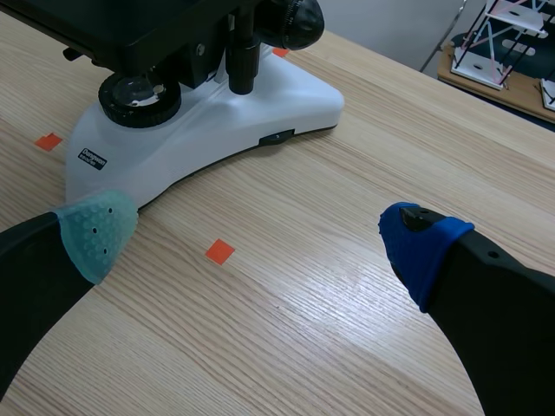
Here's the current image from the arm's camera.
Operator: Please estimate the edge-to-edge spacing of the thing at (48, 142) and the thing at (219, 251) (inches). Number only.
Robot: 7.8
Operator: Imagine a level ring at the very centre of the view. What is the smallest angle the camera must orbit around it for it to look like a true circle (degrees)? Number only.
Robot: 32
